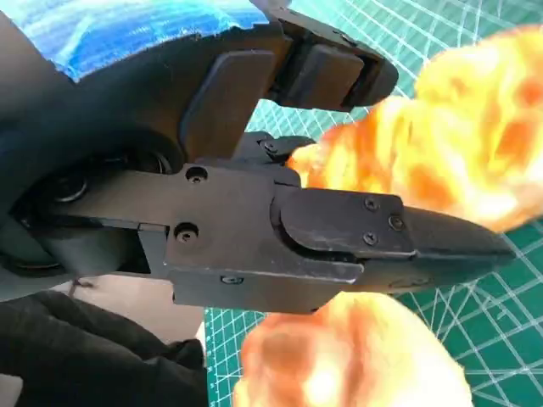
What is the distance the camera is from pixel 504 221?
10.0 cm

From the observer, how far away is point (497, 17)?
0.492 ft

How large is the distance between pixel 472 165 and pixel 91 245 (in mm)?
103

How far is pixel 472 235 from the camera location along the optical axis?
0.08 meters

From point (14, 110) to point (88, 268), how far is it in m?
0.03

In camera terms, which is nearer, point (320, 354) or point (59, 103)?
point (59, 103)

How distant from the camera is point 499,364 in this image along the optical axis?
10.0 centimetres

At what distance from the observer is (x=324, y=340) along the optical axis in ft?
0.35

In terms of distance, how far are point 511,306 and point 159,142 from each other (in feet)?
0.37

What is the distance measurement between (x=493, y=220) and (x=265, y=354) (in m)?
0.09

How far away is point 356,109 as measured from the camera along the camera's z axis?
19.7 cm

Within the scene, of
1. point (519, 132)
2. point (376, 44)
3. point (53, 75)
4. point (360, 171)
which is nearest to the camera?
point (53, 75)

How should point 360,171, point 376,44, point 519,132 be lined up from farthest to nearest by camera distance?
1. point 376,44
2. point 360,171
3. point 519,132

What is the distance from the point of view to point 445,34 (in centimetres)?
16.9

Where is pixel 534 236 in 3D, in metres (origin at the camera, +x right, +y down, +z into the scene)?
(0.085, 0.010, 0.106)

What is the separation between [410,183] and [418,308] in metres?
0.05

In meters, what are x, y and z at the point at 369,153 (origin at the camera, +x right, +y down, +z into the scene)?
(0.036, -0.019, 0.121)

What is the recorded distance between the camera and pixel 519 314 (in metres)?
0.10

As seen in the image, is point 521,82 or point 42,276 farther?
point 521,82

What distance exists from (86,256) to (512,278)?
12.1 centimetres

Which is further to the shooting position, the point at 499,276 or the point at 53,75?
the point at 499,276

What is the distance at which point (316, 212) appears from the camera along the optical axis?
0.07 m

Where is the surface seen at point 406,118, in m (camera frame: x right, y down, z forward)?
(0.047, -0.030, 0.114)
